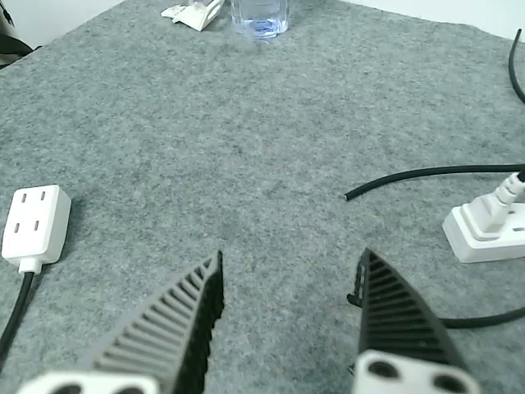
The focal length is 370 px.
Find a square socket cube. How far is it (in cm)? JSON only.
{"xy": [33, 221], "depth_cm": 22.7}
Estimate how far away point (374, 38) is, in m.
0.383
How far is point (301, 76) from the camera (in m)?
0.346
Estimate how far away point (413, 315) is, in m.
0.092
